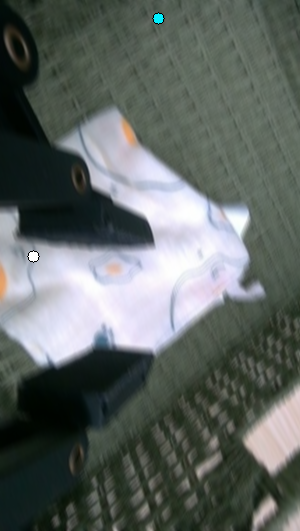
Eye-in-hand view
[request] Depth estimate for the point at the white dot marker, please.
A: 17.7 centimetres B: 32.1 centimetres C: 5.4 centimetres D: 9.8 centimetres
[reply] A
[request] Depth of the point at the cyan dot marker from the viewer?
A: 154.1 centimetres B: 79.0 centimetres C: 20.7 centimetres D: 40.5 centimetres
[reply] C
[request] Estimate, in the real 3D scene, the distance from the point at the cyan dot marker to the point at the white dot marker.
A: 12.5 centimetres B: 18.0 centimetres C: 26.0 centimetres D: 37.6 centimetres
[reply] B
